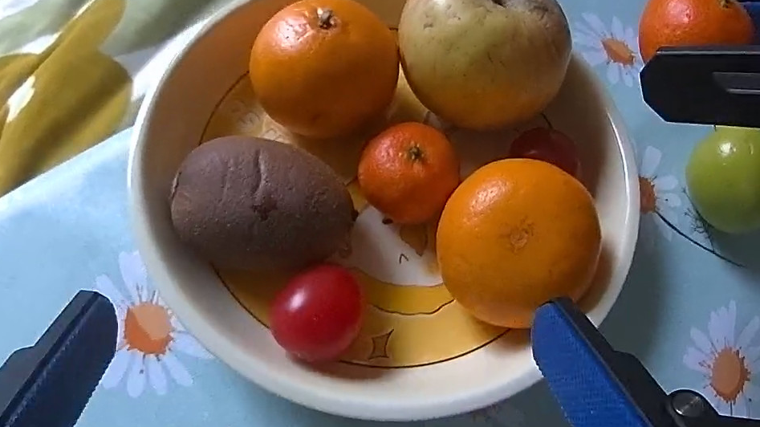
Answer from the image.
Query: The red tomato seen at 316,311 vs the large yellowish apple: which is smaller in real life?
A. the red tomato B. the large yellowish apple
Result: A. the red tomato
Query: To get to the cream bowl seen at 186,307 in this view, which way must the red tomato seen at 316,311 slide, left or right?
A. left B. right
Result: A. left
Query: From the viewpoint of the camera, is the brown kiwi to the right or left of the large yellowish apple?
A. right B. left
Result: B. left
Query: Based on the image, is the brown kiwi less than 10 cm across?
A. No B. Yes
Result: B. Yes
